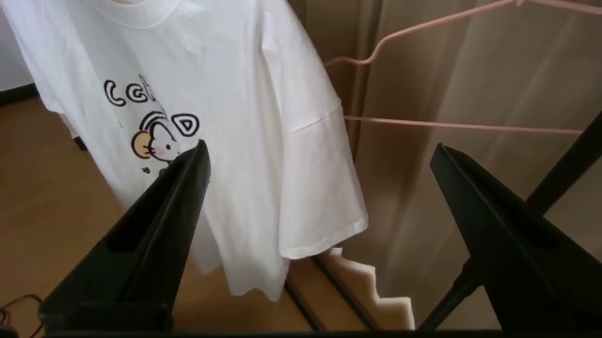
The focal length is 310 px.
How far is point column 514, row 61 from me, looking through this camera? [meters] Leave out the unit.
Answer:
0.436
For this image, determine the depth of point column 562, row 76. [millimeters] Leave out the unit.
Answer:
400
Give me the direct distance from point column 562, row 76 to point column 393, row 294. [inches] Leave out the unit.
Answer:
36.1
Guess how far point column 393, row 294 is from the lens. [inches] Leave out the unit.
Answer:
43.4
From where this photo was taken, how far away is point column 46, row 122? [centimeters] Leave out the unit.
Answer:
175.9
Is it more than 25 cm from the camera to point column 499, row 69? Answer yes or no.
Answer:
Yes
